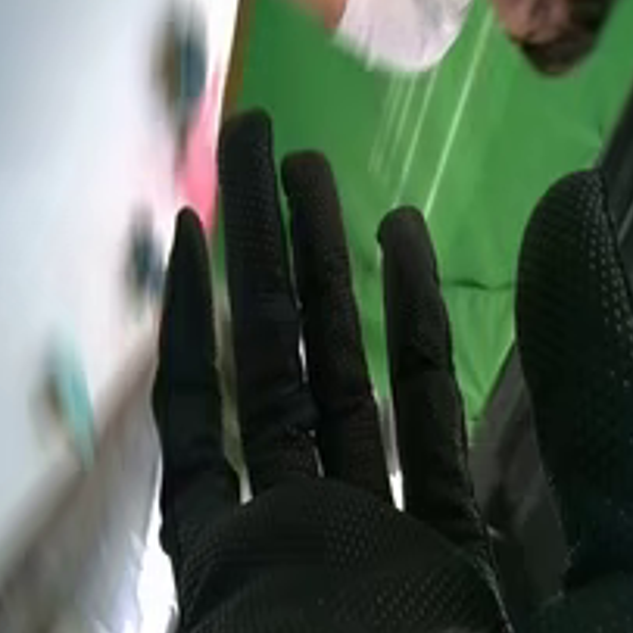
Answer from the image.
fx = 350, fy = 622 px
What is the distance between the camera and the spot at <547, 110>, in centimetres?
About 122.0cm.
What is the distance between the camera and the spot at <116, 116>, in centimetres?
About 22.1cm.
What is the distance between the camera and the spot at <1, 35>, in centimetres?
About 14.3cm.
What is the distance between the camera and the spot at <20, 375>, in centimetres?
About 20.6cm.
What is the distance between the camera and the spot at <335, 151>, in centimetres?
About 131.2cm.
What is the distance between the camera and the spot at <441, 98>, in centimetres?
About 124.3cm.
